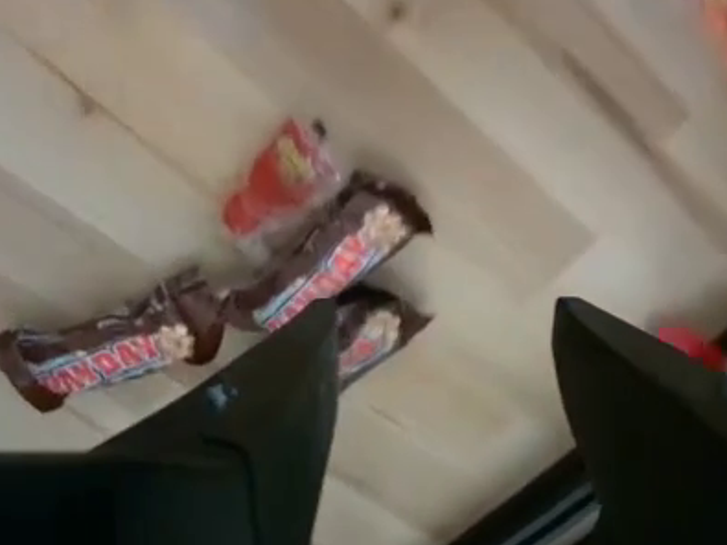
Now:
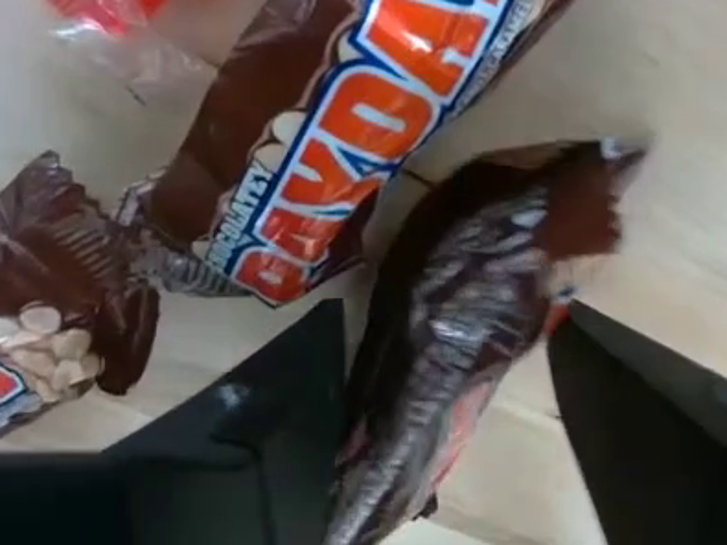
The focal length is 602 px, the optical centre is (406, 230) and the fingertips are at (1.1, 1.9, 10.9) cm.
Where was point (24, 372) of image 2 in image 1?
[163, 350]
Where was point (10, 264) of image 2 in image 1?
[168, 307]
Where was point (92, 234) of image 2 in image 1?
[203, 300]
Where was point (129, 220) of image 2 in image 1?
[223, 297]
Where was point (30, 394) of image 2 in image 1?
[162, 360]
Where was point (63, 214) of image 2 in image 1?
[193, 291]
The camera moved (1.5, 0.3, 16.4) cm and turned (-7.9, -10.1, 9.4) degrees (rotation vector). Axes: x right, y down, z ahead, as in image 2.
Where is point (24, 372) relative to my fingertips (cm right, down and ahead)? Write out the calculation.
Match in image 1: (163, 350)
Lens distortion: small
Corrected for the turn = (163, 350) rotated by (7.9, 10.1, -9.4) degrees = (297, 289)
Shift in x = 297 - 24 = 273 px
Pixels from centre = 297 - 406 = -109 px
Depth = (focal length * move right - pixels from centre * move ahead) / shift = (602 * 1.5 - (-109) * 16.4) / 273 = (903 - (-1787.6)) / 273 = 2690.6 / 273 = 9.9 cm
Right of the camera = (x - centre x) * depth / focal length = (24 - 406) * 9.9 / 602 = -6.3 cm
Down from the camera = (y - centre y) * depth / focal length = (372 - 230) * 9.9 / 602 = 2.3 cm
From the fingertips = (right, down, depth) - fingertips = (-6.3, 2.3, 9.9) - (1.1, 1.9, 10.9) = (-7.4, 0.4, -1.0) cm
Between the fingers? no
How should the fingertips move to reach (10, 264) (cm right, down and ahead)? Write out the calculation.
Match in image 1: (168, 307)
Lens distortion: small
Corrected for the turn = (168, 307) rotated by (7.9, 10.1, -9.4) degrees = (293, 249)
Shift in x = 293 - 10 = 283 px
Pixels from centre = 293 - 406 = -113 px
Depth = (focal length * move right - pixels from centre * move ahead) / shift = (602 * 1.5 - (-113) * 16.4) / 283 = (903 - (-1853.2)) / 283 = 2756.2 / 283 = 9.7 cm
Right of the camera = (x - centre x) * depth / focal length = (10 - 406) * 9.7 / 602 = -6.4 cm
Down from the camera = (y - centre y) * depth / focal length = (264 - 230) * 9.7 / 602 = 0.5 cm
From the fingertips = (right, down, depth) - fingertips = (-6.4, 0.5, 9.7) - (1.1, 1.9, 10.9) = (-7.5, -1.4, -1.2) cm
Between the fingers? no
